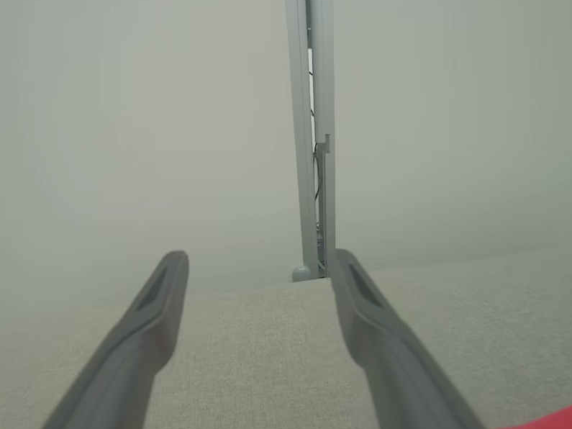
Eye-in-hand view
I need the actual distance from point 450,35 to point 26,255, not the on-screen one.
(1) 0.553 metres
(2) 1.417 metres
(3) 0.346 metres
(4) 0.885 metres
4
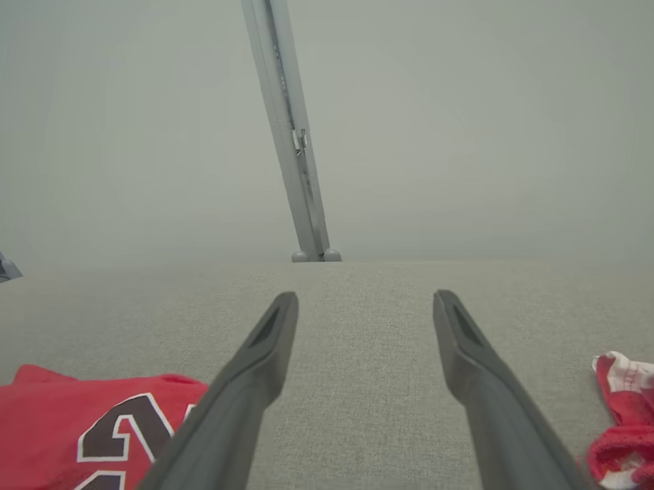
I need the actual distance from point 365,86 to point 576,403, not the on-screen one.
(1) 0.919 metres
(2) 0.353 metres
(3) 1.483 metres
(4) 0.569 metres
4
